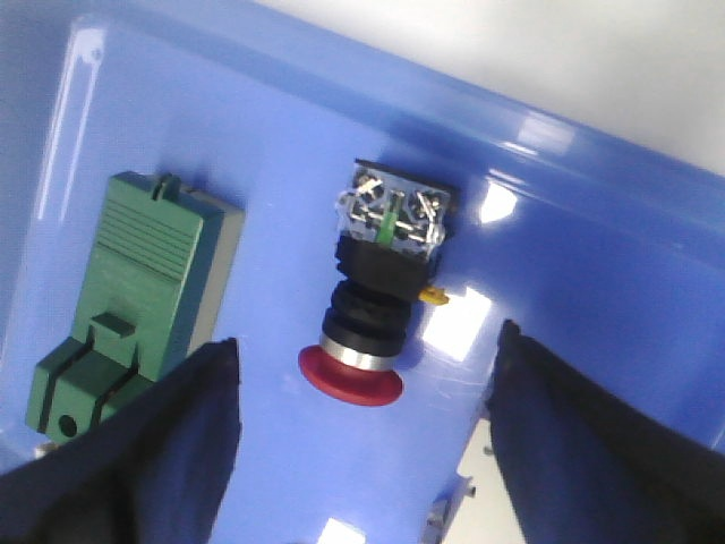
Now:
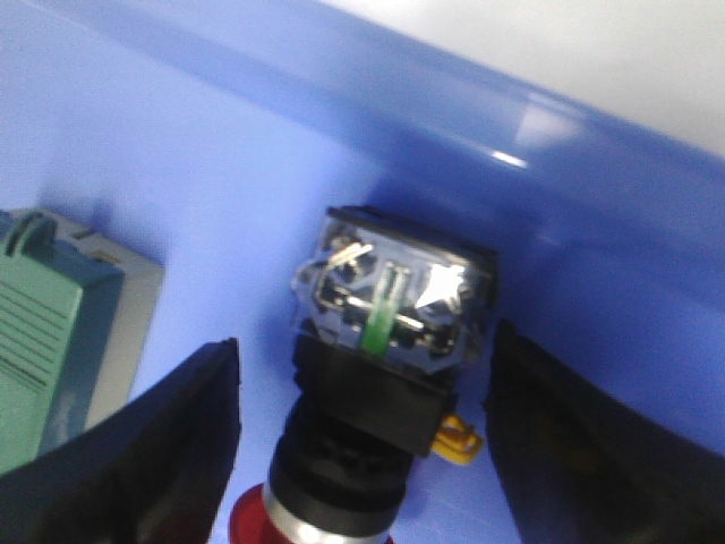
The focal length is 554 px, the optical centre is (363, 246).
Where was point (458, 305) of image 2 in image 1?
[432, 213]
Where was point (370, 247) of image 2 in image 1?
[381, 181]
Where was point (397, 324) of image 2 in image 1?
[397, 227]
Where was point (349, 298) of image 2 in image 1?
[369, 213]
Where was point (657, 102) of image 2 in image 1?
[554, 90]
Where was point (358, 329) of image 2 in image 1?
[375, 231]
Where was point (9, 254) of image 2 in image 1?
[154, 199]
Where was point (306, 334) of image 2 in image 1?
[344, 235]
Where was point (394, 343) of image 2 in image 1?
[396, 238]
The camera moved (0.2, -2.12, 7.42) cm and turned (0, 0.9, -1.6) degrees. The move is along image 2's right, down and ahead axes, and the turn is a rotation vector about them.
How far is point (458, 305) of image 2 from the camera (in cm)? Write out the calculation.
In image 1: (432, 213)
Lens distortion: small
Corrected for the turn = (432, 213) rotated by (0, -0.9, 1.6) degrees = (424, 215)
Shift in y = 215 - 305 = -90 px
Pixels from centre = 215 - 246 = -31 px
Depth = (focal length * move down - pixels from centre * move ahead) / shift = (554 * (-2.12) - (-31) * 7.42) / (-90) = (-1174.48 - (-230.02)) / (-90) = -944.46 / (-90) = 10.5 cm
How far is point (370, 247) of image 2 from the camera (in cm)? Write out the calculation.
In image 1: (381, 181)
Lens distortion: small
Corrected for the turn = (381, 181) rotated by (0, -0.9, 1.6) degrees = (374, 181)
Shift in y = 181 - 247 = -66 px
Pixels from centre = 181 - 246 = -65 px
Depth = (focal length * move down - pixels from centre * move ahead) / shift = (554 * (-2.12) - (-65) * 7.42) / (-66) = (-1174.48 - (-482.3)) / (-66) = -692.18 / (-66) = 10.5 cm
